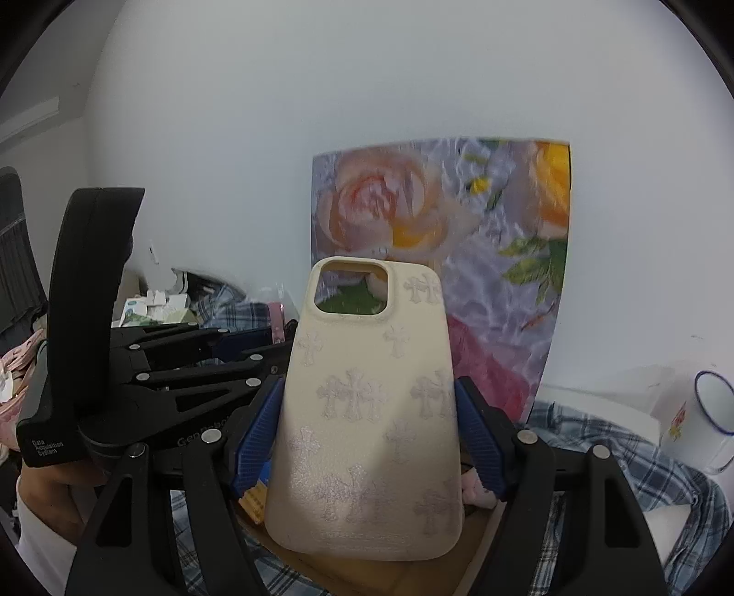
Is pixel (190, 162) in front of pixel (294, 493), as seen from the camera? Write 1 for yes and 0 for no.
0
Which of pixel (515, 341) and pixel (219, 303) is at the front, depth-wise?
Pixel (515, 341).
Work out how far pixel (218, 175) is from the camera's viewpoint. (in centimetres)
Around 45.2 centimeters.
Along the viewing direction, how far away is pixel (315, 268)? (in centimetres)
Around 15.3 centimeters.
Where along the depth axis is pixel (469, 214), counting from the camera? (in centimetres)
Around 24.3 centimeters.
How far is pixel (515, 341) located from pixel (294, 493)? (in centimetres)
Around 23.8 centimeters.
How far is pixel (469, 214) from pixel (190, 162)? (in centimetres)
Around 59.6 centimeters.
